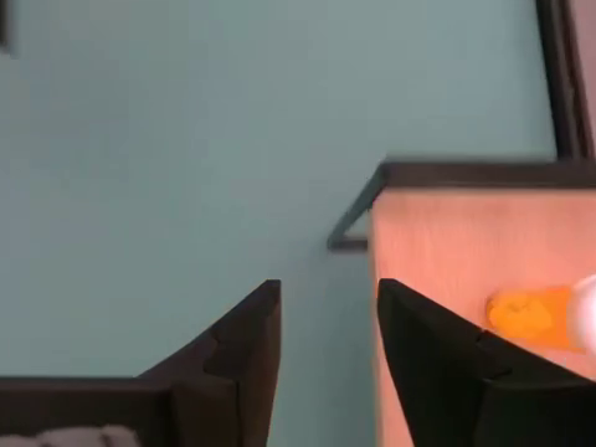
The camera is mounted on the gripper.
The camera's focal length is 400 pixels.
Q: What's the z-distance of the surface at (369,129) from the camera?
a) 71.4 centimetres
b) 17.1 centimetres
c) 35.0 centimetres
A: c) 35.0 centimetres
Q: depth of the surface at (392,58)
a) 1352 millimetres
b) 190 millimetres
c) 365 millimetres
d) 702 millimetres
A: c) 365 millimetres
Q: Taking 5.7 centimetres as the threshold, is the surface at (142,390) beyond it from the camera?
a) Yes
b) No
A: b) No
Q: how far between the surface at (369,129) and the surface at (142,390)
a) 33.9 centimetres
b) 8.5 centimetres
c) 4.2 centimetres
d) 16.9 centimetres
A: a) 33.9 centimetres
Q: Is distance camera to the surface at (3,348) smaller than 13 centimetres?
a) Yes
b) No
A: b) No
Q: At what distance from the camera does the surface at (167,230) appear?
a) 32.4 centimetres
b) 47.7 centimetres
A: a) 32.4 centimetres
